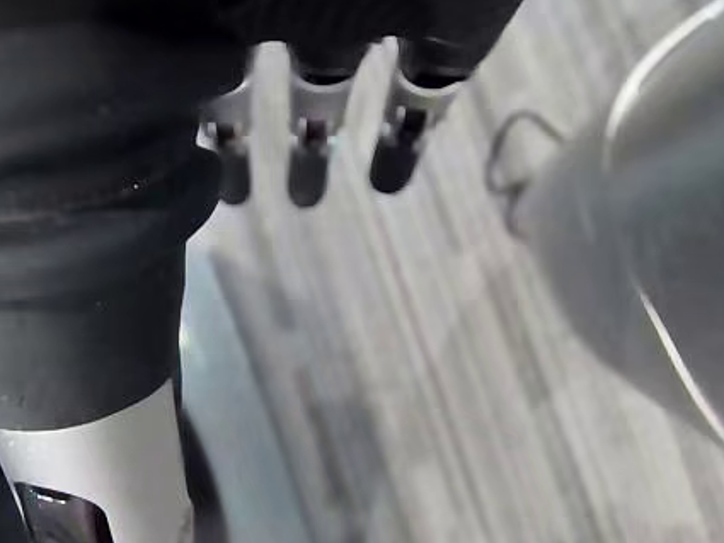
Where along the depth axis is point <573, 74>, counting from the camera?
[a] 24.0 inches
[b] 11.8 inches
a
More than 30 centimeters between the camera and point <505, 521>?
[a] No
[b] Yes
b
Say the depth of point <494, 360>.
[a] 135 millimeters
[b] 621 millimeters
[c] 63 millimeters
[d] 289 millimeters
b
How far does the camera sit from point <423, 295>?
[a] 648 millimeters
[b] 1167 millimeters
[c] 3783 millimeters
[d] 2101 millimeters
a
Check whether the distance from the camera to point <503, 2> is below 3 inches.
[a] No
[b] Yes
a
